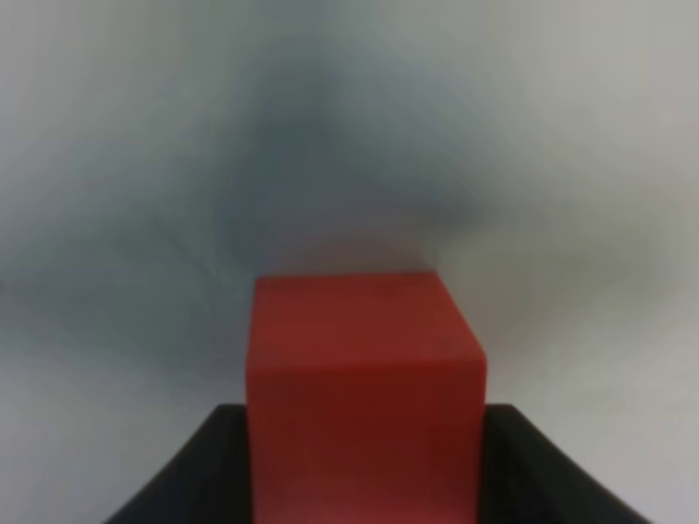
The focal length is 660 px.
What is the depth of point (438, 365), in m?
0.107
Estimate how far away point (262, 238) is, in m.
0.138
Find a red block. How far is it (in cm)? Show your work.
Location: (367, 362)
Opposite edges: (247, 398), (484, 398)
Size in pixels = 484 − 247 = 237 px
Physical size ≈ 3.9 cm
Distance = focal length × physical size / size in pixels = 660 × 3.9 / 237 = 10.9 cm
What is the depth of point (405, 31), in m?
0.127
